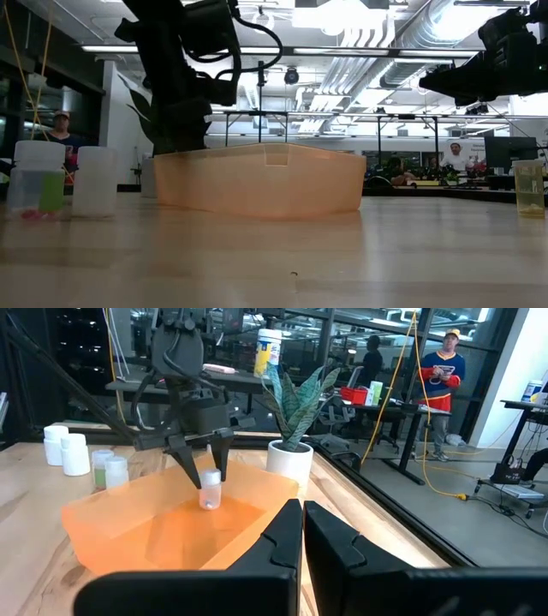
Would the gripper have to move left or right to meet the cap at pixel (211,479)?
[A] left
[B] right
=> A
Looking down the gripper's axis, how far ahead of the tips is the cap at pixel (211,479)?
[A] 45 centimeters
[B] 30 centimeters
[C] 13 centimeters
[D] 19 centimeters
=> B
